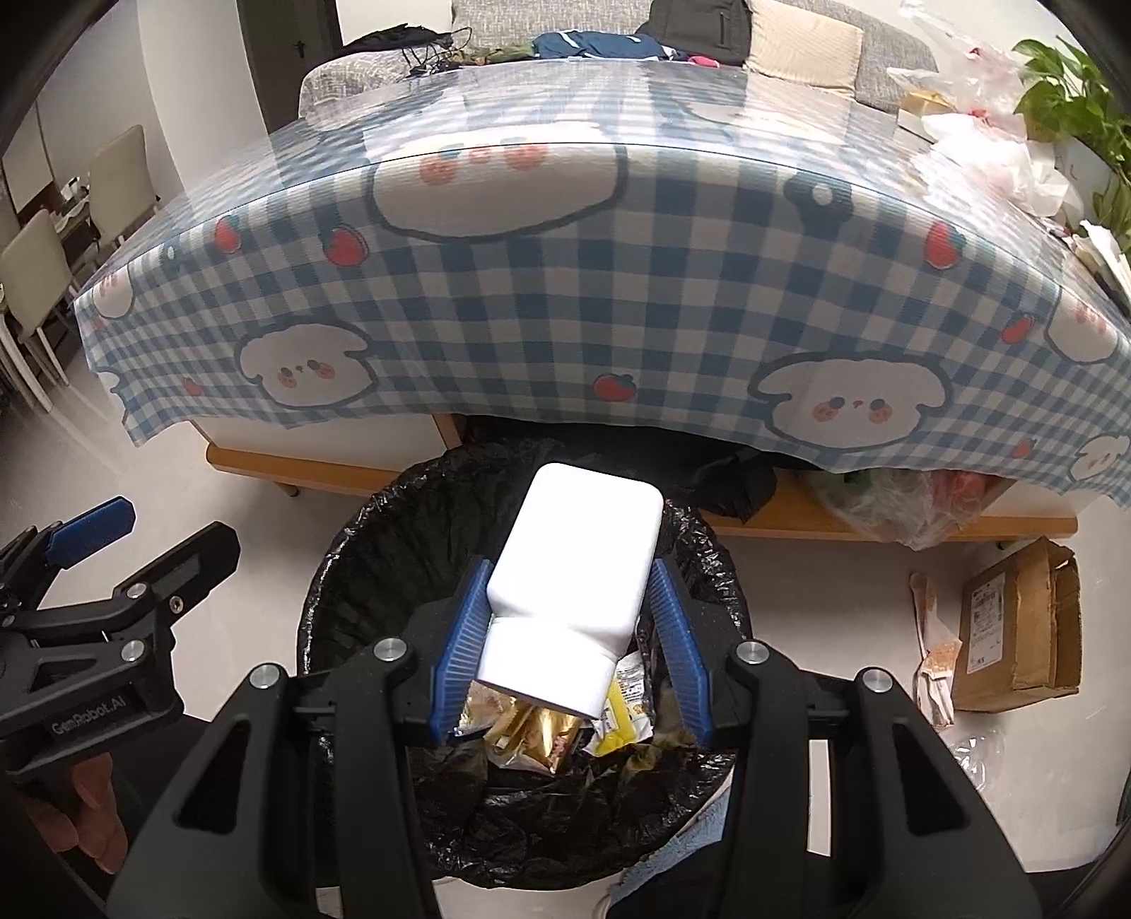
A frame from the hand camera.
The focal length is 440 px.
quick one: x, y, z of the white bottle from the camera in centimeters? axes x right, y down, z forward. (0.0, 2.7, 11.1)
